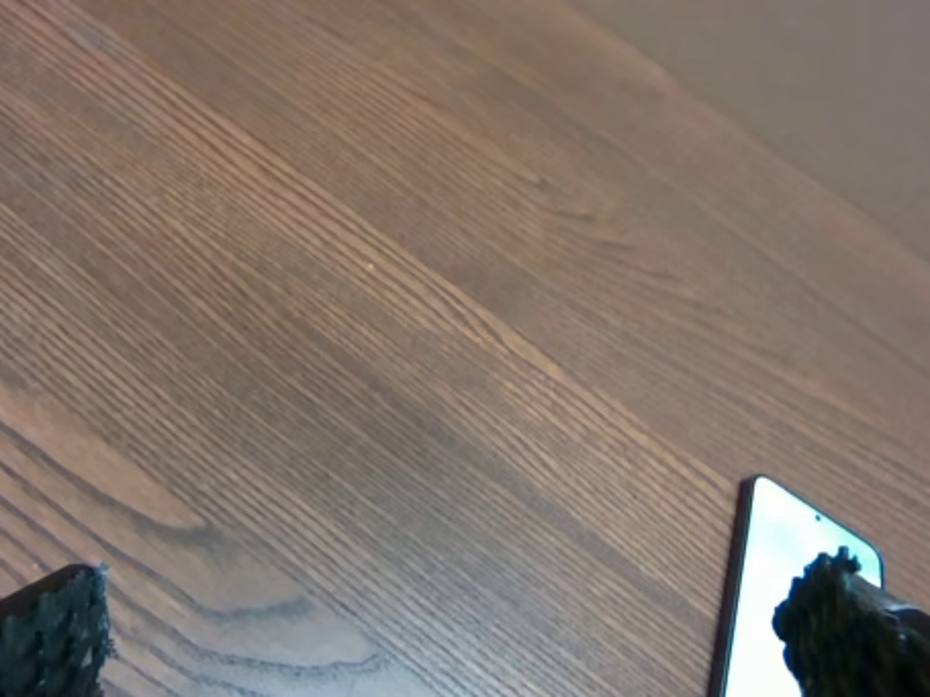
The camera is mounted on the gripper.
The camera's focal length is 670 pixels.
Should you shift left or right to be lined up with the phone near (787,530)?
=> Right.
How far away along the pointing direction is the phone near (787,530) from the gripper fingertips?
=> Approximately 173mm.
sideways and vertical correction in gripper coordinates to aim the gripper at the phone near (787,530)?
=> Right 167mm, down 130mm.
